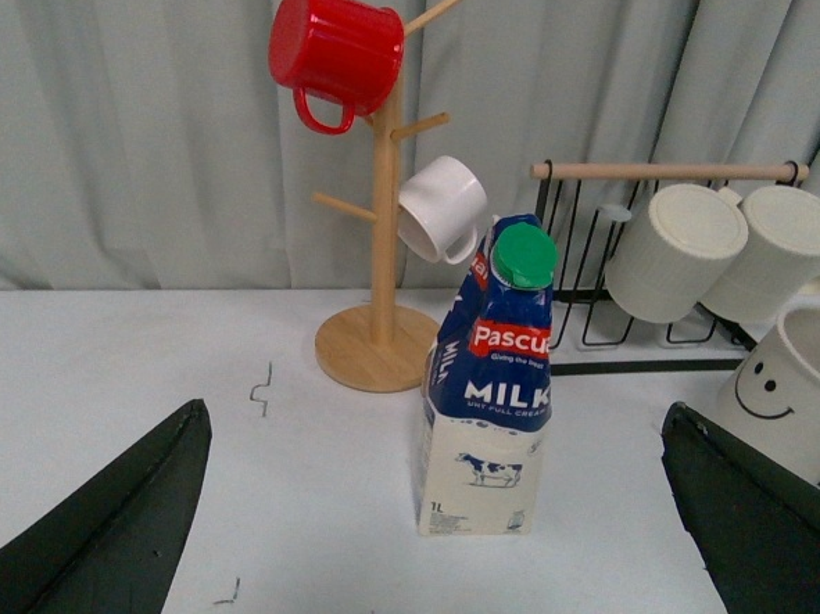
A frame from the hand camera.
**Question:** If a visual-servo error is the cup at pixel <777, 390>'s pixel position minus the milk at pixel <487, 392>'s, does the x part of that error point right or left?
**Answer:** right

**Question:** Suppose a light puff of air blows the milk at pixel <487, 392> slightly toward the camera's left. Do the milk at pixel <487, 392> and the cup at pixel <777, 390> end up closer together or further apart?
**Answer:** further apart

